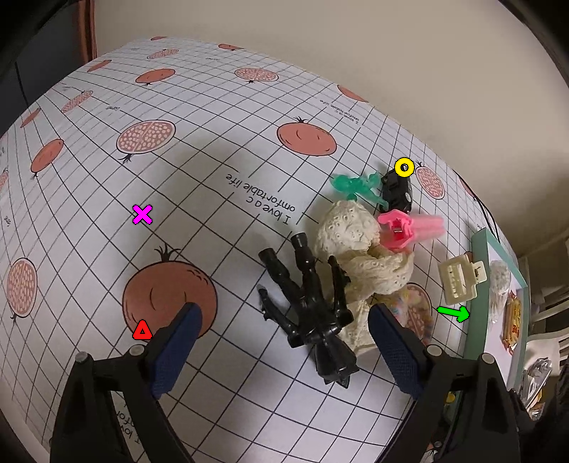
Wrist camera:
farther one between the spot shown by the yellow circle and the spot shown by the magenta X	The spot shown by the yellow circle
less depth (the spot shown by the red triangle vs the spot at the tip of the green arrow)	The spot shown by the red triangle
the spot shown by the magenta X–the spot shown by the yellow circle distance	25.7 centimetres
